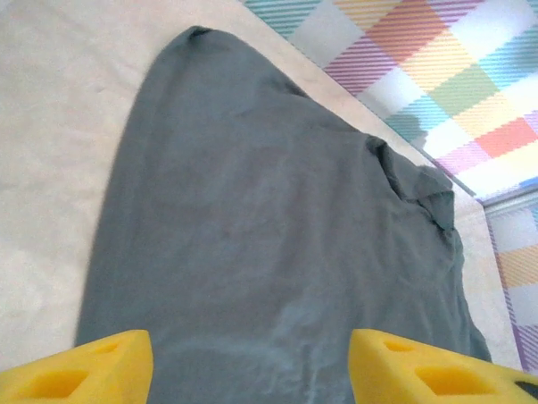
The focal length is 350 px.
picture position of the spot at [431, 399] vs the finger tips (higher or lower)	Lower.
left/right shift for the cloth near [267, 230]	2.1 centimeters to the right.
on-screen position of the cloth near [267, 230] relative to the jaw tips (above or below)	Above.
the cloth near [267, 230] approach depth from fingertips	26.1 centimeters.
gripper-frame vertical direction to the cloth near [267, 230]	Down.
